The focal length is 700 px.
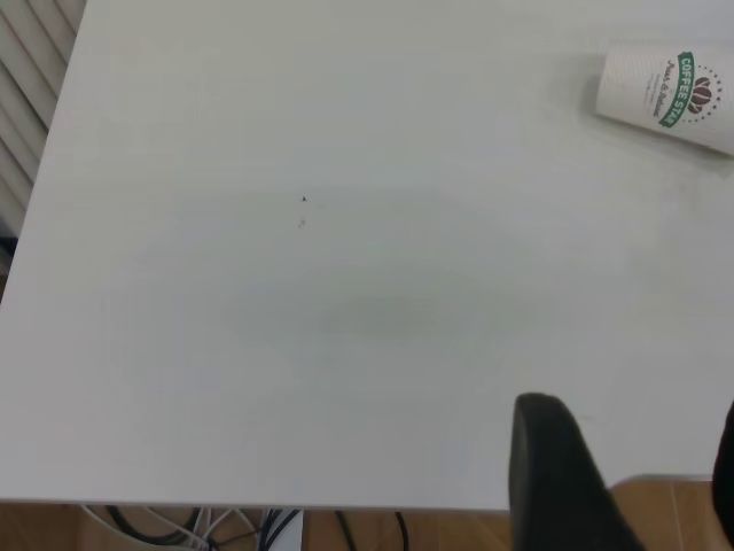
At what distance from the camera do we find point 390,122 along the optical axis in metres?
0.591

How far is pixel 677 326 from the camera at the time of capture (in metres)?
0.508

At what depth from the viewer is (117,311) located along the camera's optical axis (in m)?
0.524

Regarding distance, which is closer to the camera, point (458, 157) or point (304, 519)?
point (458, 157)

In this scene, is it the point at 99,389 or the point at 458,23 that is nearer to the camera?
the point at 99,389

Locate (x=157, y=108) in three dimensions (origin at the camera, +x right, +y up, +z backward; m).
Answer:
(-0.185, 0.150, -0.603)

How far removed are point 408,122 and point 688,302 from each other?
0.855 ft

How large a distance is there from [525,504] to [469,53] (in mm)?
581

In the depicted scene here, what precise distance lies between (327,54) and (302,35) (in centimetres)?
3.3

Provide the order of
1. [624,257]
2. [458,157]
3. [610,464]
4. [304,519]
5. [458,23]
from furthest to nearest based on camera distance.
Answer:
[304,519]
[458,23]
[458,157]
[624,257]
[610,464]

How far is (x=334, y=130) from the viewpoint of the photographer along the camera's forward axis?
1.934 ft

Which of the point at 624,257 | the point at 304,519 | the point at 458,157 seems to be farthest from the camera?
the point at 304,519

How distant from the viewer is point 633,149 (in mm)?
573

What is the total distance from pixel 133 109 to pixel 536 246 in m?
0.356

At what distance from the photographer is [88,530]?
1.254 m

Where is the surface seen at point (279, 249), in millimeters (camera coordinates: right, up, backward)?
(-74, 26, -543)

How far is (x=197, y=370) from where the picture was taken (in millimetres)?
503

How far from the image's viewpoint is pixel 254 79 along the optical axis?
614 millimetres

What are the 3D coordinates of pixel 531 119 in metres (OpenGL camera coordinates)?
(0.131, 0.137, -0.589)

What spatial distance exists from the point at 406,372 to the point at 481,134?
0.215 meters

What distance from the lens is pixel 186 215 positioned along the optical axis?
55.7 centimetres

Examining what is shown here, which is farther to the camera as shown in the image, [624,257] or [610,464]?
[624,257]

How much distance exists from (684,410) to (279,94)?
40.3 cm
